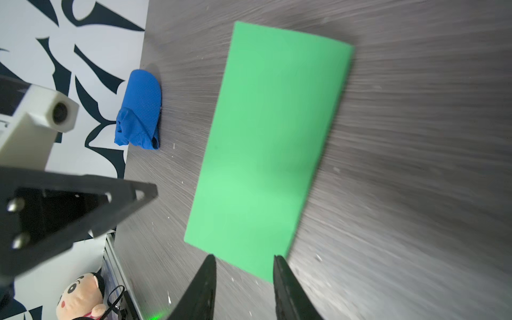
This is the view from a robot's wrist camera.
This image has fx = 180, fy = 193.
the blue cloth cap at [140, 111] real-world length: 15 cm.
